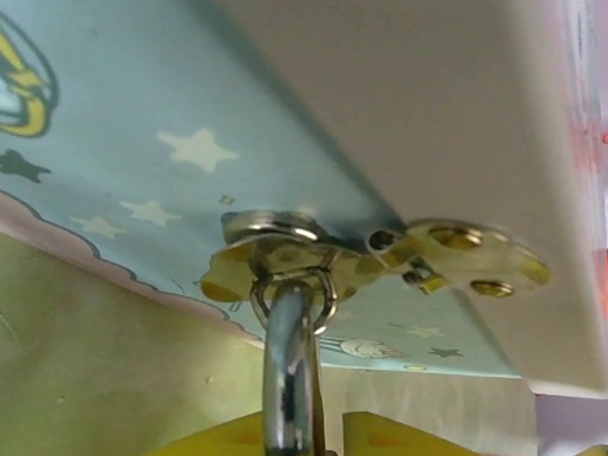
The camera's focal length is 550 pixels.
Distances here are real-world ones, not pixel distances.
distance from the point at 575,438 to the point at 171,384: 60 cm.
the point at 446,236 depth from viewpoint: 6 cm.
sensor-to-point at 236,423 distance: 8 cm.
